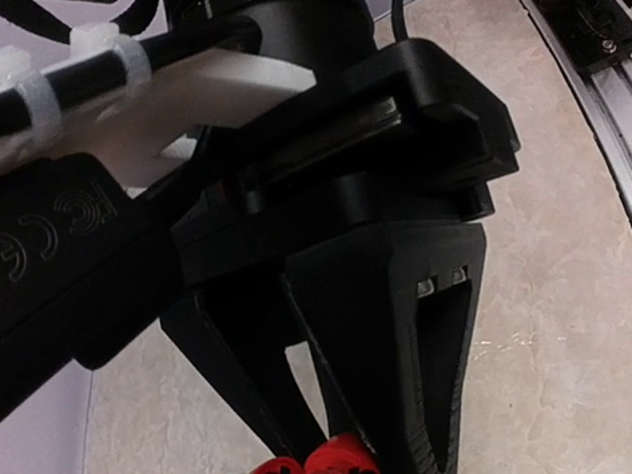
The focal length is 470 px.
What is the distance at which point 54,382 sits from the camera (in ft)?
2.048

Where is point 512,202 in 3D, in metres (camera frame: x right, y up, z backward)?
(0.150, 0.027, -0.339)

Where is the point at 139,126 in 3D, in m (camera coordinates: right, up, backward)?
(-0.028, 0.018, -0.071)

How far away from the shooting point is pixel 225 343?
0.103 meters

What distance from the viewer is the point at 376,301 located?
8.1 cm

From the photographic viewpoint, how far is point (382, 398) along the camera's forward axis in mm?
86

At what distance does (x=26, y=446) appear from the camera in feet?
1.793

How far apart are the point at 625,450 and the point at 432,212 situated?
0.782 ft

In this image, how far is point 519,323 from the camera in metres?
0.298

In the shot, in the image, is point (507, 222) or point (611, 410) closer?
point (611, 410)

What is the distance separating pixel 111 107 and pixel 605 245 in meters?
0.316

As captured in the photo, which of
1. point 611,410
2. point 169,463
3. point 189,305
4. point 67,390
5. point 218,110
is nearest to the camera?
point 218,110

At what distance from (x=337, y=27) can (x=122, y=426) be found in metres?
0.588

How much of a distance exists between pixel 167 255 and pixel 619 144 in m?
0.349

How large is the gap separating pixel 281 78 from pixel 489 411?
27.9 centimetres

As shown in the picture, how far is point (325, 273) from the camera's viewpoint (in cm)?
8.1

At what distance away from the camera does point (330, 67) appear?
0.316 feet

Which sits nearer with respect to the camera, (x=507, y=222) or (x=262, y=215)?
(x=262, y=215)

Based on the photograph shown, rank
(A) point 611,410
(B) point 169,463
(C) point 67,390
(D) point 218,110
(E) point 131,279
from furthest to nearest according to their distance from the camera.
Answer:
(C) point 67,390 → (B) point 169,463 → (A) point 611,410 → (D) point 218,110 → (E) point 131,279

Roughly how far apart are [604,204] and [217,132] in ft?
0.981

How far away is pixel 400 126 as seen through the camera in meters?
0.076

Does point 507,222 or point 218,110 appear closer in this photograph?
point 218,110

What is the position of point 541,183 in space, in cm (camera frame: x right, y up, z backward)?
(17.1, 4.2, -32.9)
